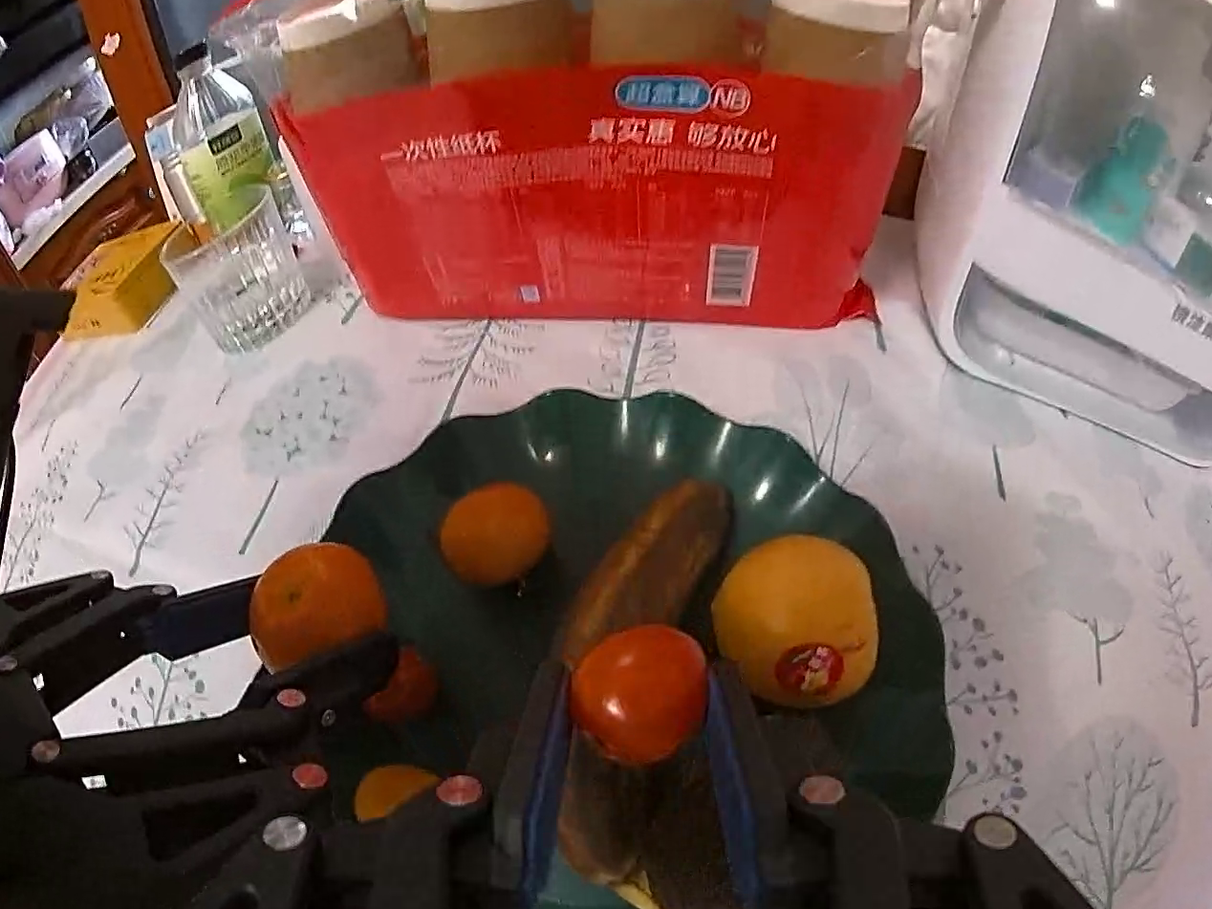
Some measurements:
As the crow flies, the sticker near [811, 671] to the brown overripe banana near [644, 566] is 6.0 centimeters.
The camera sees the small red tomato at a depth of 10.5 centimeters.
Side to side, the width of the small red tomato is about 2.7 centimeters.
